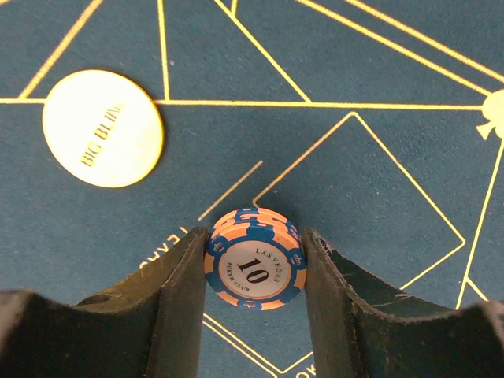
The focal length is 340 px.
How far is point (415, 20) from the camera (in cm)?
13.1
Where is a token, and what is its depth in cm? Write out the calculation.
Pixel: (101, 116)
Edges: (57, 83), (147, 172)
Size in the image = √((147 - 57)² + (172 - 83)²) = 127 px
Real size ≈ 4.9 cm
Distance from the camera = focal length · real size / size in the image = 340 · 4.9 / 127 = 13.1 cm
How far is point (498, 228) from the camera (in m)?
0.16
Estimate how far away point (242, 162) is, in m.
0.15
